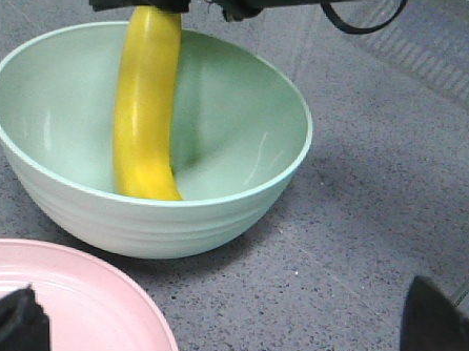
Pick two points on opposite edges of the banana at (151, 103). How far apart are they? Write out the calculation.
Actual size ≈ 3.8 cm
Edges: (115, 103), (172, 103)
Size in the image = 172 − 115 = 57 px
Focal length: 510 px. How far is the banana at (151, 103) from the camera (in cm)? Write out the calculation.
Depth = focal length × actual size / size in the image = 510 × 3.8 / 57 = 34.0 cm
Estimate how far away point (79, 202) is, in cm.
26.8
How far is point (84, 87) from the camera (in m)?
0.39
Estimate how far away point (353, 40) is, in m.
0.67
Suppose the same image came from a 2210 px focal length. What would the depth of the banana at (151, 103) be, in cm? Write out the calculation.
Depth = focal length × actual size / size in the image = 2210 × 3.8 / 57 = 147.3 cm
